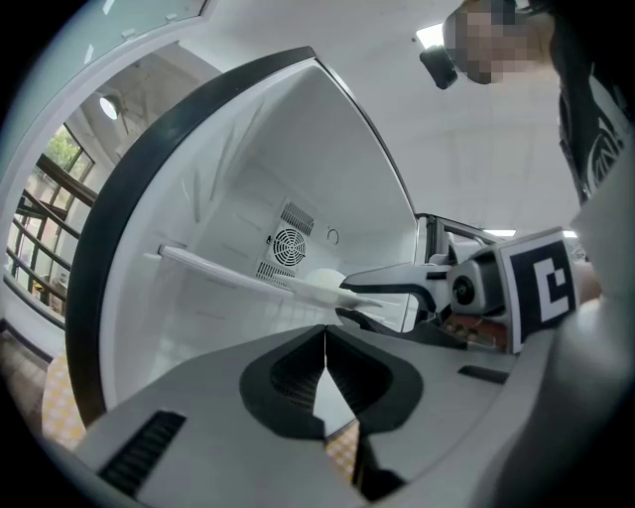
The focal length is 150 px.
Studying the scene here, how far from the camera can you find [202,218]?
0.641 ft

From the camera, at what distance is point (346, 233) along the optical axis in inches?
17.83

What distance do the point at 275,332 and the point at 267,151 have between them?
37.0 centimetres

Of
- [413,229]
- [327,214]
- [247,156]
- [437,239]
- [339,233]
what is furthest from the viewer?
[339,233]

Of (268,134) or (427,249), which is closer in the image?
(268,134)

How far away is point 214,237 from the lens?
8.74 inches

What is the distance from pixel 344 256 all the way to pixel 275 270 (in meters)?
0.214

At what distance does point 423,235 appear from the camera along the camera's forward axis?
31.3 centimetres

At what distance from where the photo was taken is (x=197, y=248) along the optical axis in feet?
0.666

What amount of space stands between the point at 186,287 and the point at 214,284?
1.90 inches

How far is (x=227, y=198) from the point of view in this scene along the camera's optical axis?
0.769 ft

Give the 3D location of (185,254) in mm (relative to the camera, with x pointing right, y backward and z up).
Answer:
(-93, -83, 0)

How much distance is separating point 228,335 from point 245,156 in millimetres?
339

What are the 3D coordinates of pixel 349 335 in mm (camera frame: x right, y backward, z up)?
(19, -88, -52)

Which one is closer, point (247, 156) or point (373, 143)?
point (373, 143)

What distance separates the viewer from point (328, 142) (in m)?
0.200

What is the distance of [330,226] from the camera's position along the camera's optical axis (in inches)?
16.38

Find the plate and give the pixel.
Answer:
(322, 291)
